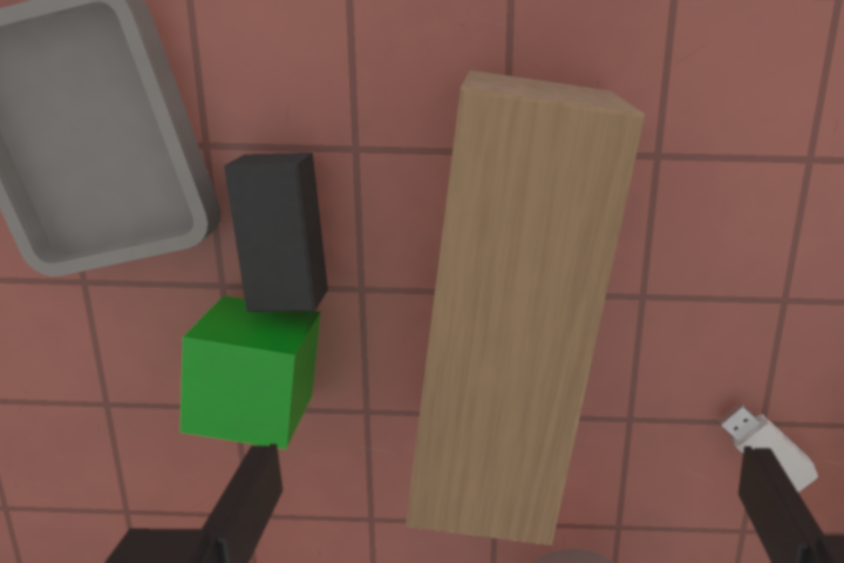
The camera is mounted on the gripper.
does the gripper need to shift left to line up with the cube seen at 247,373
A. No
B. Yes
B.
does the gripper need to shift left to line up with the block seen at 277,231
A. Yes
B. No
A.
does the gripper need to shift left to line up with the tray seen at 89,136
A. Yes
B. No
A.
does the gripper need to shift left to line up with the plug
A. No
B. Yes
A.
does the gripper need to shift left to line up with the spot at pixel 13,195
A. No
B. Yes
B.
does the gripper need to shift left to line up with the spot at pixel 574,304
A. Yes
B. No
B.
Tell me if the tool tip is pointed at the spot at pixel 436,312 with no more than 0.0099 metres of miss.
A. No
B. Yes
A.
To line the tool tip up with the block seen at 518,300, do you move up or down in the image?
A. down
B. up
B.
